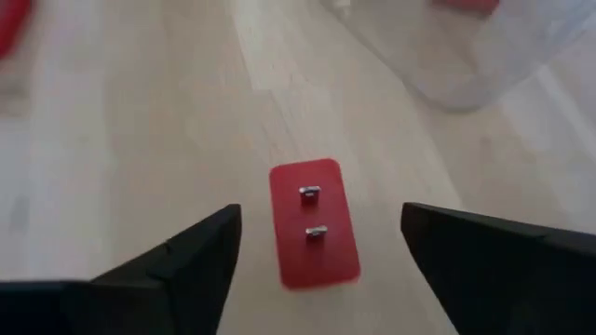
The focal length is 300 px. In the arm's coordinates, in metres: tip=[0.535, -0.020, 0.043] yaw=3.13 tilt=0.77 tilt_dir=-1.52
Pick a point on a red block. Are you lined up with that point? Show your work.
Red block: pixel (313, 223)
Where the gripper would land if it went straight down: (327, 218)
Gap right in the picture: about -0.005 m
Gap up in the picture: about -0.003 m
Picture right, in the arm's axes = (cos(yaw), sin(yaw)) = (cos(3.13), sin(3.13)) = (-1.000, 0.012)
Picture up, in the arm's axes = (-sin(yaw), cos(yaw)) = (-0.012, -1.000)
Move = gap right * picture right + gap up * picture up = -0.005 * (-1.000, 0.012) + (-0.003) * (-0.012, -1.000) = (0.005, 0.003) m
Target = tip + move = (0.535, -0.020) + (0.005, 0.003) = (0.540, -0.017) m
Distance to move = sqrt(0.005^2 + 0.003^2) = 0.006 m
Lined up (within 0.02 m)? 0.006 < 0.02, so yes
